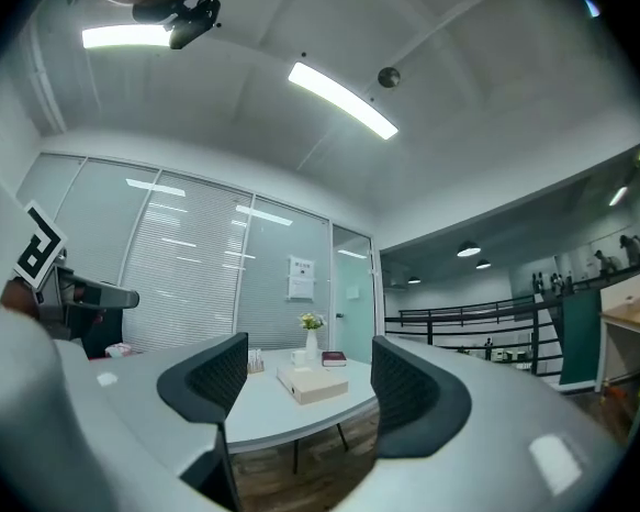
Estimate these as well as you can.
<question>Give the 3D distance separating the spot at pixel (394, 210) and the spot at pixel (425, 201).</question>
<answer>1.8 feet</answer>
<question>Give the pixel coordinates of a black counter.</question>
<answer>not in the image</answer>
<question>Where in the image can you see a beige box?</question>
<answer>(315, 386)</answer>
